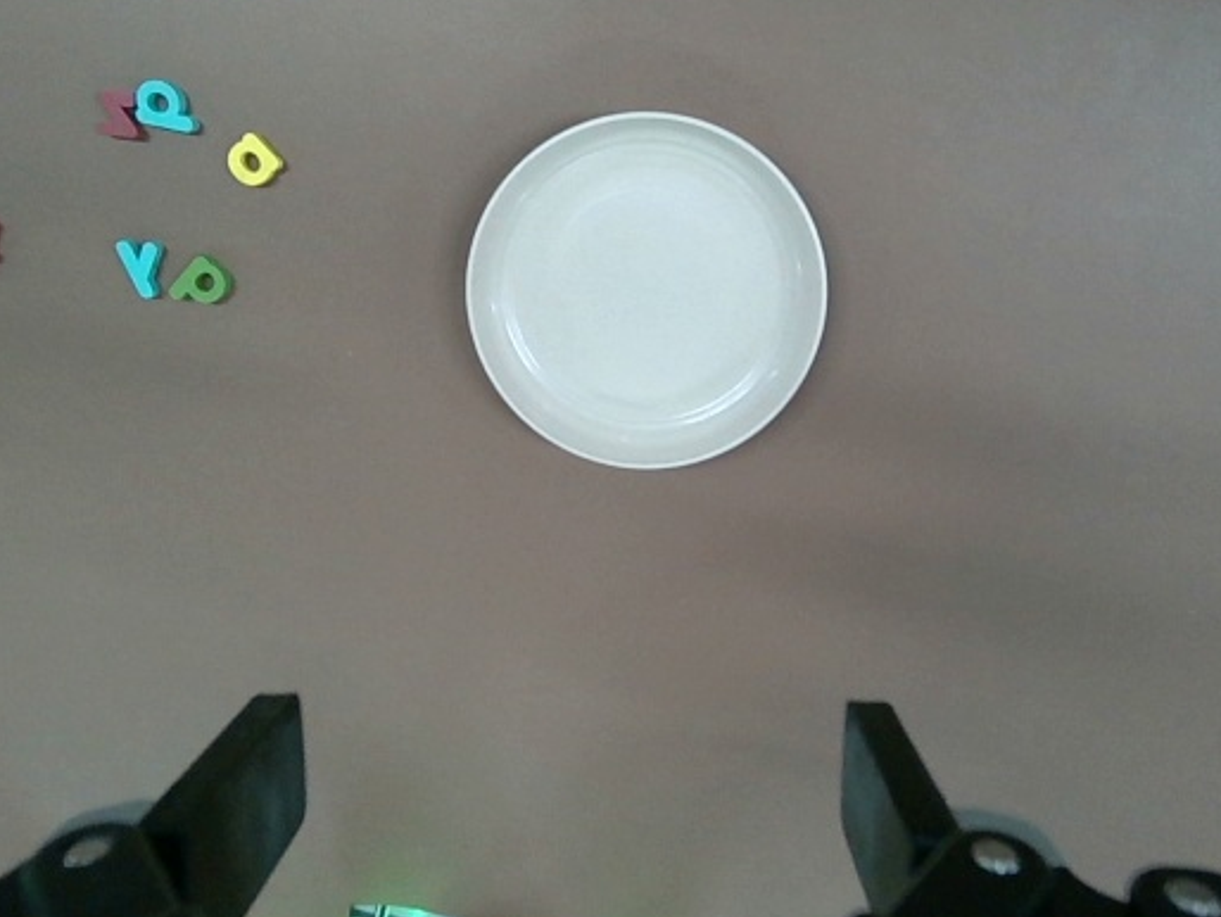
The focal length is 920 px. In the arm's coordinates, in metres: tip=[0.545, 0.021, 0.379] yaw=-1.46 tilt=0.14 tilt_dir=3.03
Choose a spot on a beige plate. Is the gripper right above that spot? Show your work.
Beige plate: pixel (649, 288)
Spot straight below the gripper: (637, 325)
Error right in the picture ≈ 0.007 m
Error up in the picture ≈ 0.021 m
Picture right, in the arm's axes = (cos(yaw), sin(yaw)) = (cos(-1.46), sin(-1.46)) = (0.111, -0.994)
Picture up, in the arm's axes = (-sin(yaw), cos(yaw)) = (0.994, 0.111)
Move = error right · picture right + error up · picture up = 0.007 · (0.111, -0.994) + 0.021 · (0.994, 0.111) = (0.022, -0.005) m
Goal = tip + move = (0.545, 0.021) + (0.022, -0.005) = (0.567, 0.016) m
Length of the move = √(0.022² + (-0.005)²) = 0.023 m
Lined up (within 0.02 m)? 0.023 ≥ 0.02, so no
